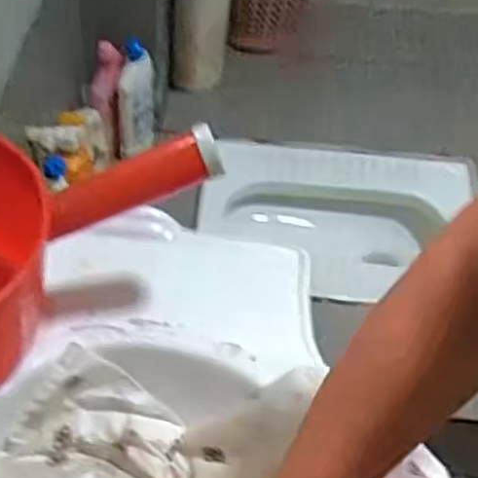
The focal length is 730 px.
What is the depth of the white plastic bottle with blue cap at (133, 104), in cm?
135.3
